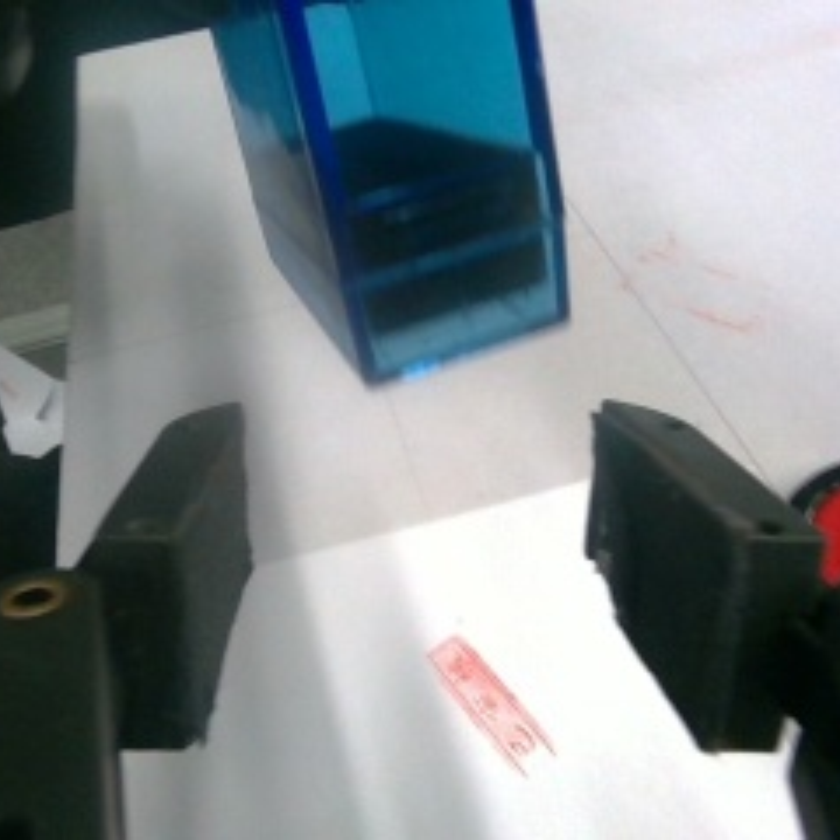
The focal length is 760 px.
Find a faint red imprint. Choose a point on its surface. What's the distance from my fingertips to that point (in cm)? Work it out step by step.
Where the fingertips would meet: at (412, 463), depth ≈ 11.2 cm
Faint red imprint: at (481, 691), depth ≈ 18.1 cm
Forward = object depth - fingertip depth = 18.1 - 11.2 = 6.9 cm
Right of the fingertips ≈ 2.2 cm
Down from the fingertips ≈ 5.8 cm
Total distance = √(forward² + right² + down²) = √(6.9² + 2.2² + 5.8²) = 9.3 cm
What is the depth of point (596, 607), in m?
0.19
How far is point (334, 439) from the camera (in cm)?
23.6
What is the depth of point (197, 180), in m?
0.34
